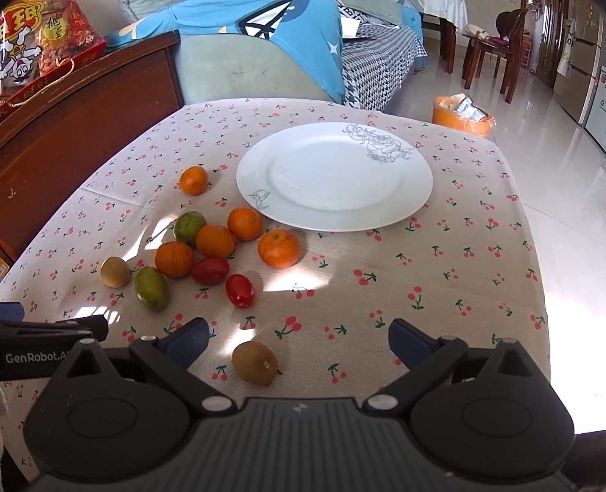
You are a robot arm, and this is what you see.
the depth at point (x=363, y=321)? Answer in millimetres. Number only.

184

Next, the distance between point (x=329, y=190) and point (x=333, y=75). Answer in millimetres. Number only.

246

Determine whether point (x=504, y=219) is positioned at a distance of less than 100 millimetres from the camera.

Nope.

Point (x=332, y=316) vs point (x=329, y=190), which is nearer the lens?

point (x=332, y=316)

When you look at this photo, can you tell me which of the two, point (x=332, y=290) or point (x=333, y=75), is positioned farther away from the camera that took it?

point (x=333, y=75)

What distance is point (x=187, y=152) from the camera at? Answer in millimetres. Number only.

352

